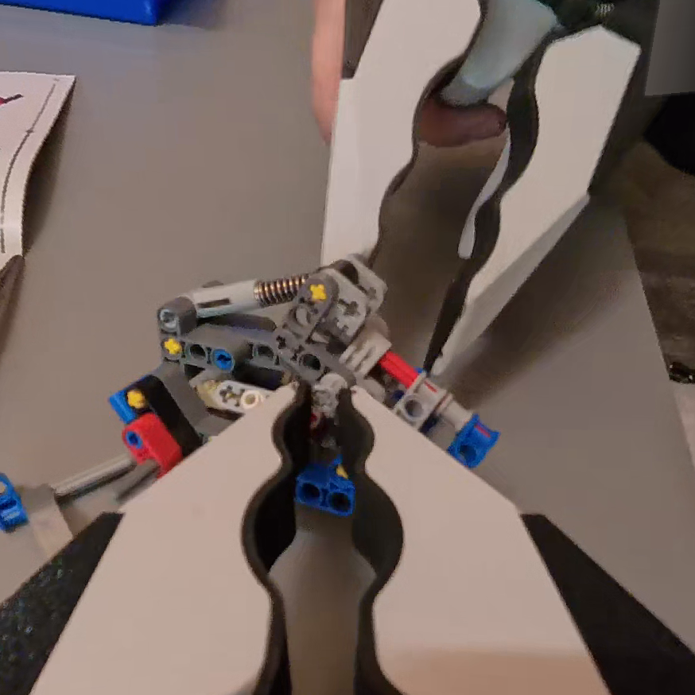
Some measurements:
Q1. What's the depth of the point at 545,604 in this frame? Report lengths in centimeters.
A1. That's 7.8 cm.

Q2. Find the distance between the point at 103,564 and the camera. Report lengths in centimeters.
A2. 8.3 cm.

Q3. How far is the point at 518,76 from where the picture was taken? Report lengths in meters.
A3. That's 0.200 m.

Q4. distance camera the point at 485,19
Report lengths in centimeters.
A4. It's roughly 21.4 cm from the lens.

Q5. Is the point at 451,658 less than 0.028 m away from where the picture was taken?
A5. No.

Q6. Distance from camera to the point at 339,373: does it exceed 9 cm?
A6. Yes.

